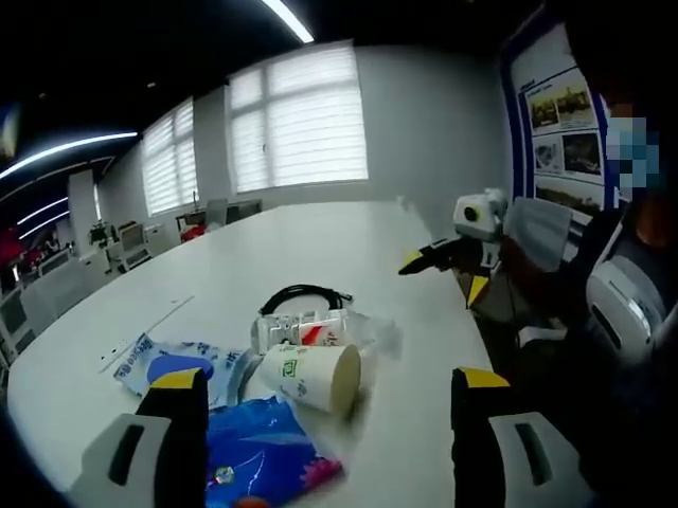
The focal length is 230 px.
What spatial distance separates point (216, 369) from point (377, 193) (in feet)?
7.14

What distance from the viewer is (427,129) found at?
5.663 ft

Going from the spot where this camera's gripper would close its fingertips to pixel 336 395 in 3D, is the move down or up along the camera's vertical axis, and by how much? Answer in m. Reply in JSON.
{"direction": "down", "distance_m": 0.056}

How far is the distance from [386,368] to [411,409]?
0.07 metres

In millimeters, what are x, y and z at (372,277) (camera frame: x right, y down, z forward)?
(79, 21, 470)

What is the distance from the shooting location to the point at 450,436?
0.14 metres

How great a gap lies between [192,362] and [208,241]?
2.711 ft

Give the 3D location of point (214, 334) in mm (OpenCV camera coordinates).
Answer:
(-196, 109, 317)

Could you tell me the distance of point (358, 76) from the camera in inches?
66.07

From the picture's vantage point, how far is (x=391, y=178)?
203.7 centimetres

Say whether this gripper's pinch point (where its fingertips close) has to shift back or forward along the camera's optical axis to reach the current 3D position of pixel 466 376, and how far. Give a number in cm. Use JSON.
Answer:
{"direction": "back", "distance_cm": 4.0}

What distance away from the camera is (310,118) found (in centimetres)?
203.0

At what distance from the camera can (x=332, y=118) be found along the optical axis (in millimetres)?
1981

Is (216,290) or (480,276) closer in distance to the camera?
(480,276)

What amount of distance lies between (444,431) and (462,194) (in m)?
2.24

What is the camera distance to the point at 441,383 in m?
0.21

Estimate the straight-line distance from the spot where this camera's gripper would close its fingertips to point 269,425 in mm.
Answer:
79

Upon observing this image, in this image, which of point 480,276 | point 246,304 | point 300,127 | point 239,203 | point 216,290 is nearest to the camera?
point 480,276

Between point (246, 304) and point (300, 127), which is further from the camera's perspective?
point (300, 127)

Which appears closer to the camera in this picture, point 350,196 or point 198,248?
point 198,248

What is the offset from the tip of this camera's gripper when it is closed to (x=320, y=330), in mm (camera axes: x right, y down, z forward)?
(-14, 20, 122)

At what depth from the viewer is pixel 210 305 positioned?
0.40 metres

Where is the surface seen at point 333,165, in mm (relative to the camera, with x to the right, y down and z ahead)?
(-17, -1072, 2190)

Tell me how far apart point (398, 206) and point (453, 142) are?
3.763ft

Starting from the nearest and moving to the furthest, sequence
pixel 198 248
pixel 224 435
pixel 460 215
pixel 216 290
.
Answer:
pixel 224 435 → pixel 460 215 → pixel 216 290 → pixel 198 248

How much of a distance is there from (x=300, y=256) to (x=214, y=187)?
9.072 feet

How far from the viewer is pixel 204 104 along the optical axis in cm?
217.4
